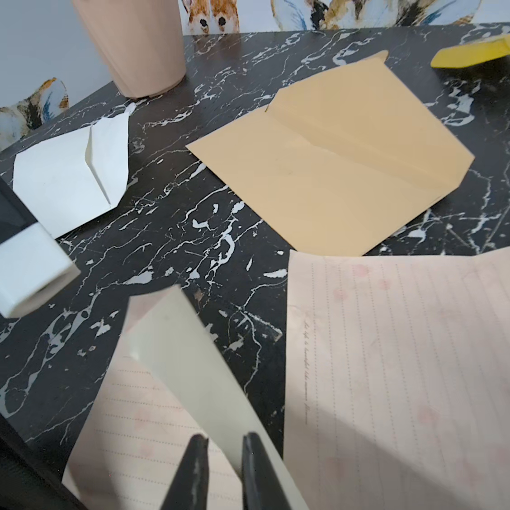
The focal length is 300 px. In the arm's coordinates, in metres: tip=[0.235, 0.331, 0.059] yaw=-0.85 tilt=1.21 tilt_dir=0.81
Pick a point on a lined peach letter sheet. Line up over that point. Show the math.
Lined peach letter sheet: pixel (478, 411)
Going straight down, the gripper lands at: (253, 482)
Gap right in the picture ≈ 0.099 m
Gap up in the picture ≈ 0.021 m
Picture right, in the arm's axes = (cos(yaw), sin(yaw)) = (cos(-0.85), sin(-0.85)) = (0.660, -0.751)
Picture up, in the arm's axes = (-sin(yaw), cos(yaw)) = (0.751, 0.660)
Move = gap right × picture right + gap up × picture up = 0.099 × (0.660, -0.751) + 0.021 × (0.751, 0.660) = (0.081, -0.060) m
Goal = tip + move = (0.235, 0.331) + (0.081, -0.060) = (0.316, 0.271) m
Length of the move = √(0.081² + (-0.060)²) = 0.101 m
Lined up to begin with (within 0.02 m)? 0.101 ≥ 0.02, so no
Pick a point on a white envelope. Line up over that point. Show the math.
White envelope: pixel (71, 172)
Going straight down, the gripper lands at: (253, 482)
Gap right in the picture ≈ -0.193 m
Gap up in the picture ≈ 0.283 m
Picture right, in the arm's axes = (cos(yaw), sin(yaw)) = (cos(-0.85), sin(-0.85)) = (0.660, -0.751)
Picture up, in the arm's axes = (-sin(yaw), cos(yaw)) = (0.751, 0.660)
Move = gap right × picture right + gap up × picture up = -0.193 × (0.660, -0.751) + 0.283 × (0.751, 0.660) = (0.085, 0.332) m
Goal = tip + move = (0.235, 0.331) + (0.085, 0.332) = (0.320, 0.663) m
Length of the move = √(0.085² + 0.332²) = 0.343 m
Lined up to begin with (within 0.02 m)? 0.343 ≥ 0.02, so no
